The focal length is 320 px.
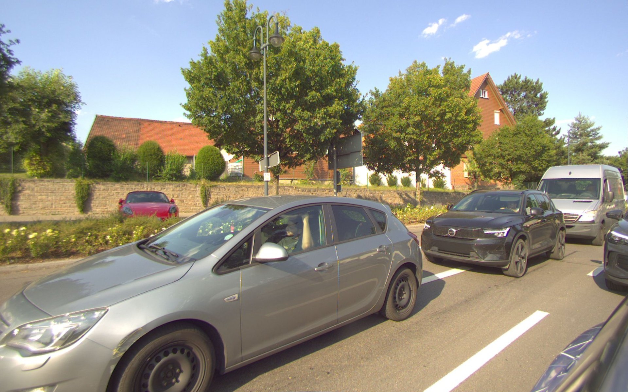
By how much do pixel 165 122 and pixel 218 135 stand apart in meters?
32.8

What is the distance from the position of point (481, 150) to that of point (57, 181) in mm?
28047

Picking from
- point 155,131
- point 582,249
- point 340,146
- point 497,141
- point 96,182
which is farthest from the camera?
point 155,131

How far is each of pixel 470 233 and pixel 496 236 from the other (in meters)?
0.43

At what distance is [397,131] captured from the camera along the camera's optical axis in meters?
19.1

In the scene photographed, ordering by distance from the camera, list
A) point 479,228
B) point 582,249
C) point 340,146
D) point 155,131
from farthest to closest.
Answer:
1. point 155,131
2. point 340,146
3. point 582,249
4. point 479,228

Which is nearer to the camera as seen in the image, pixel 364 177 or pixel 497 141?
pixel 497 141

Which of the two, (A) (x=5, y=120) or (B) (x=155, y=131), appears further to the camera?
(B) (x=155, y=131)

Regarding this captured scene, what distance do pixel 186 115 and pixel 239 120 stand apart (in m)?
2.16

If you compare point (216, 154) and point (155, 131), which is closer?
point (216, 154)

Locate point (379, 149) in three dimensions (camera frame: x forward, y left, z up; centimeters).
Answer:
(1823, -391, 233)

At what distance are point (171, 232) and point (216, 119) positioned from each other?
9713mm

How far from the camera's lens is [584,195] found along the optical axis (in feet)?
34.0

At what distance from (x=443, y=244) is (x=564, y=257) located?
3.65 meters

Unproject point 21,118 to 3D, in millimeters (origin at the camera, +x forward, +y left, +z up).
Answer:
(16316, 14497, 3563)

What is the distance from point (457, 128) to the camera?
16.7 metres

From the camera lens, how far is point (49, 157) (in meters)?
19.3

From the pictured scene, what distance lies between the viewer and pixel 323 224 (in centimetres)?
336

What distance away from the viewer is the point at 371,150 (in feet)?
59.9

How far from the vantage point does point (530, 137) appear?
22.7m

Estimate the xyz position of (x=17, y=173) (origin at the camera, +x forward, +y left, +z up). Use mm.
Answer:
(19482, 17532, 1075)

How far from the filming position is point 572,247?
9.31 metres

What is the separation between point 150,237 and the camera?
11.0ft
